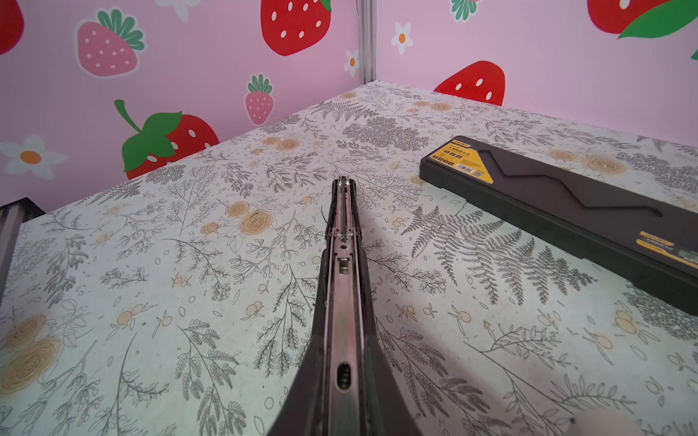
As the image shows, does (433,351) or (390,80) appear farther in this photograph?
(390,80)

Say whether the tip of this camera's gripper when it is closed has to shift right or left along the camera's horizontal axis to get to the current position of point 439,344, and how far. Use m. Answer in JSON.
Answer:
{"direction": "right", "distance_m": 0.069}

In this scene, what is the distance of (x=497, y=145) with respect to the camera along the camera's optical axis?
363 millimetres

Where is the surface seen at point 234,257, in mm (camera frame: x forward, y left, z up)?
(253, 115, -44)

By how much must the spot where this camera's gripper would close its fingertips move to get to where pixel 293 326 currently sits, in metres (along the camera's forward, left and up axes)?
(0.101, 0.040, -0.036)

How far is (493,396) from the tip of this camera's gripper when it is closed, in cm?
12.4

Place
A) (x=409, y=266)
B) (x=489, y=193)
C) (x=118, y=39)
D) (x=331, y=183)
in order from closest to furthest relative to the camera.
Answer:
(x=409, y=266) < (x=489, y=193) < (x=331, y=183) < (x=118, y=39)

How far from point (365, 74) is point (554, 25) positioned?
41.2 cm

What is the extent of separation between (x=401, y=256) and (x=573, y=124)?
0.38 m

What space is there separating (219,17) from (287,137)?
0.23 meters

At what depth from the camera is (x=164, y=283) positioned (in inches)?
9.37

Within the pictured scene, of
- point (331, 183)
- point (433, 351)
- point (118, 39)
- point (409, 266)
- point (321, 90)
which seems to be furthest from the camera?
point (321, 90)

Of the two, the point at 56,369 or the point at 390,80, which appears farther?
the point at 390,80

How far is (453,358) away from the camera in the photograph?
0.554 feet

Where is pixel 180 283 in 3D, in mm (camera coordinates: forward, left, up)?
(236, 159, -65)

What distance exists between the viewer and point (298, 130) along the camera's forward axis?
463 millimetres

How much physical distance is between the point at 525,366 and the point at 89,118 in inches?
23.80

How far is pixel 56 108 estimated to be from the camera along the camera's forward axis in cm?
35.1

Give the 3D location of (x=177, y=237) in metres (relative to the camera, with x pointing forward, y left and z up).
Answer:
(0.284, 0.195, -0.027)

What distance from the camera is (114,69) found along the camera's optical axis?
373mm

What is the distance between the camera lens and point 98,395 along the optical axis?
0.17m

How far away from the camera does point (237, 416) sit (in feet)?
0.51

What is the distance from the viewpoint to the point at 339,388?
2.71 inches

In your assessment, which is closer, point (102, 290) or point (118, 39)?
point (102, 290)

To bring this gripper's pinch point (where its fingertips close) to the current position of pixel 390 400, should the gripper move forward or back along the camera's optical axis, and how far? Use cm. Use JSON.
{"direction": "back", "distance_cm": 3.4}

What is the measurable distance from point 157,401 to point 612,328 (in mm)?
321

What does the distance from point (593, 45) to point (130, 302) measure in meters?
0.67
